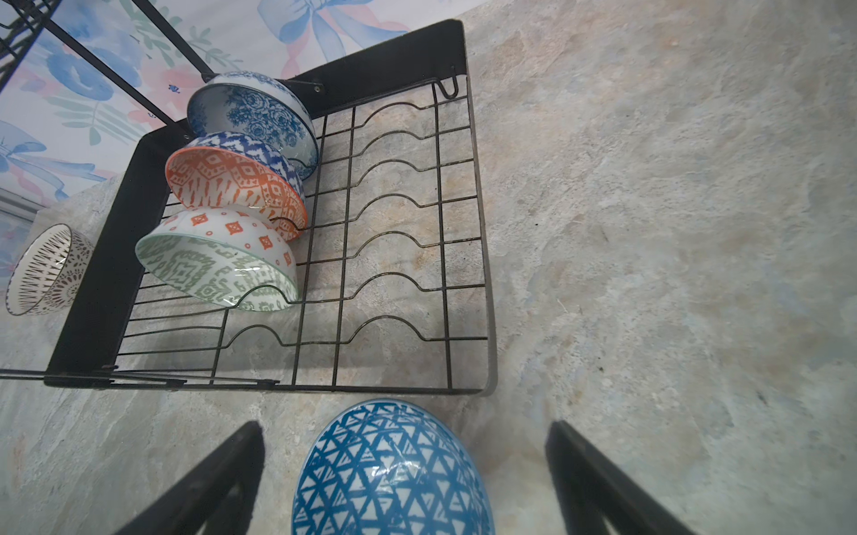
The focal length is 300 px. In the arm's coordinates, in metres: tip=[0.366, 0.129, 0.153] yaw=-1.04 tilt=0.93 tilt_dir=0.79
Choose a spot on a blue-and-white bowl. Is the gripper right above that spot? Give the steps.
Blue-and-white bowl: pixel (388, 474)
Spot straight below the gripper: (467, 423)
Offset right in the image ≈ -0.034 m
Offset up in the image ≈ -0.021 m
Image right, in the arm's axes = (cos(yaw), sin(yaw)) = (cos(-1.04), sin(-1.04)) = (0.506, -0.862)
Image up, in the arm's axes = (-sin(yaw), cos(yaw)) = (0.862, 0.506)
Move = offset right × image right + offset up × image up = -0.034 × (0.506, -0.862) + (-0.021) × (0.862, 0.506) = (-0.035, 0.019) m
Target = tip + move = (0.366, 0.129) + (-0.035, 0.019) = (0.331, 0.148) m
Length of the move = √((-0.035)² + 0.019²) = 0.040 m
Lined up (within 0.02 m)? 0.040 ≥ 0.02, so no
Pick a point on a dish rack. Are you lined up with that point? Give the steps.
Dish rack: pixel (388, 326)
Spot straight below the gripper: (467, 423)
Offset right in the image ≈ -0.060 m
Offset up in the image ≈ 0.071 m
Image right, in the arm's axes = (cos(yaw), sin(yaw)) = (cos(-1.04), sin(-1.04)) = (0.506, -0.862)
Image up, in the arm's axes = (-sin(yaw), cos(yaw)) = (0.862, 0.506)
Move = offset right × image right + offset up × image up = -0.060 × (0.506, -0.862) + 0.071 × (0.862, 0.506) = (0.031, 0.088) m
Target = tip + move = (0.366, 0.129) + (0.031, 0.088) = (0.397, 0.217) m
Length of the move = √(0.031² + 0.088²) = 0.093 m
Lined up (within 0.02 m)? 0.093 ≥ 0.02, so no
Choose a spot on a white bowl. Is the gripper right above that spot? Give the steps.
White bowl: pixel (227, 264)
Spot straight below the gripper: (467, 423)
Offset right in the image ≈ -0.215 m
Offset up in the image ≈ 0.134 m
Image right, in the arm's axes = (cos(yaw), sin(yaw)) = (cos(-1.04), sin(-1.04)) = (0.506, -0.862)
Image up, in the arm's axes = (-sin(yaw), cos(yaw)) = (0.862, 0.506)
Move = offset right × image right + offset up × image up = -0.215 × (0.506, -0.862) + 0.134 × (0.862, 0.506) = (0.007, 0.253) m
Target = tip + move = (0.366, 0.129) + (0.007, 0.253) = (0.373, 0.382) m
Length of the move = √(0.007² + 0.253²) = 0.253 m
Lined up (within 0.02 m)? 0.253 ≥ 0.02, so no
